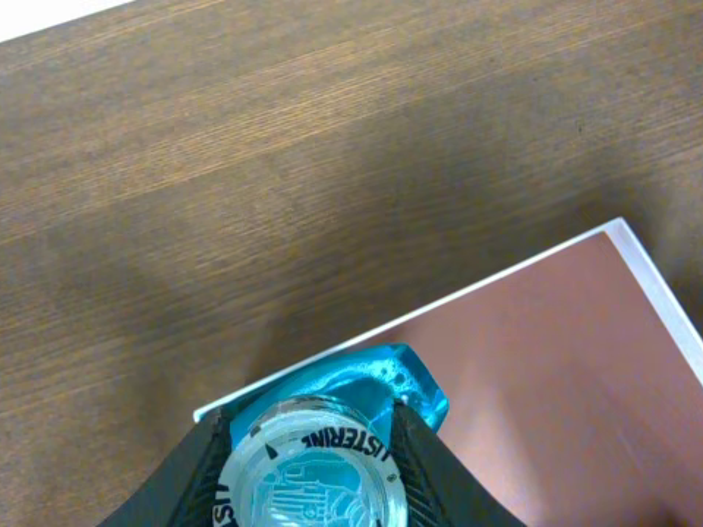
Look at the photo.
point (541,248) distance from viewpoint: 12 inches.
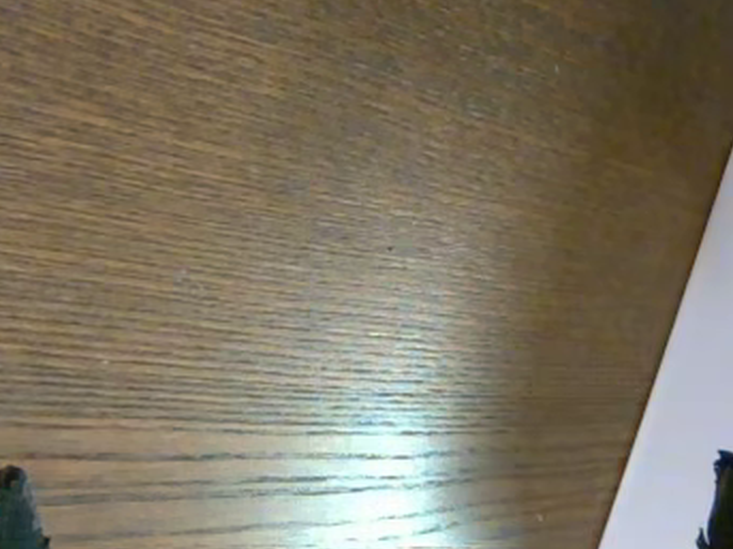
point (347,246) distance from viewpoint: 6 inches.
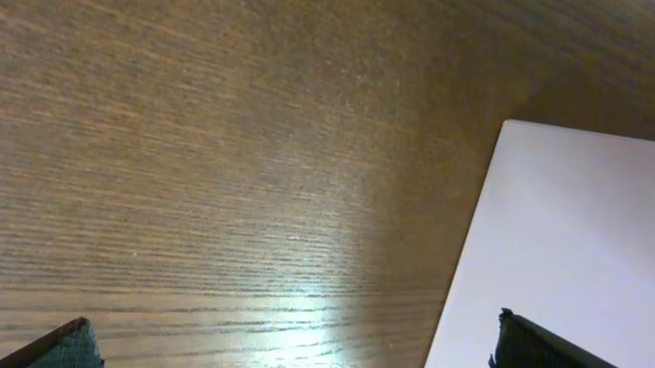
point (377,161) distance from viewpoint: 7 inches.
